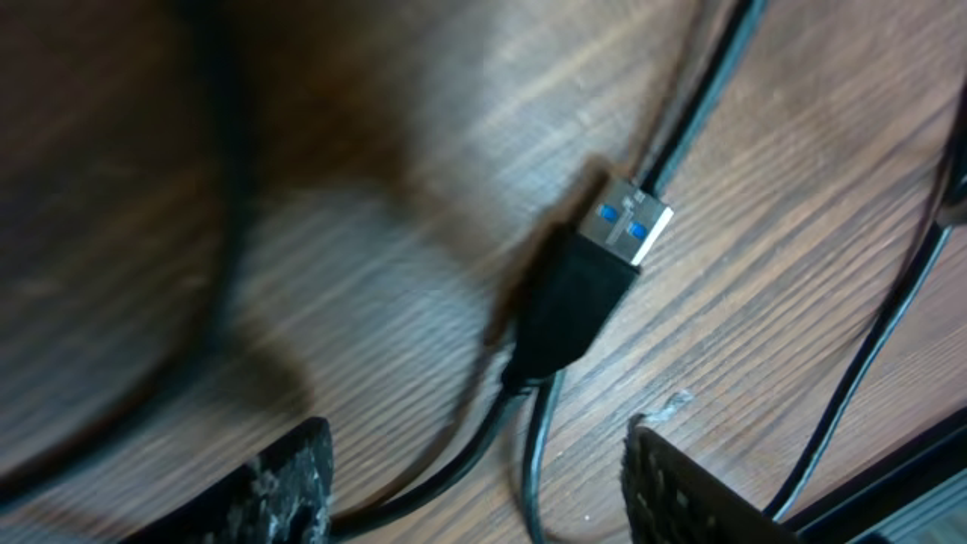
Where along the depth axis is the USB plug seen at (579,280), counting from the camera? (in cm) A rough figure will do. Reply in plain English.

Relative to the camera, the USB plug seen at (579,280) sits at a depth of 9 cm.

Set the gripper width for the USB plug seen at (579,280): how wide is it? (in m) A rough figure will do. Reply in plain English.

The breadth of the USB plug seen at (579,280) is about 0.02 m.

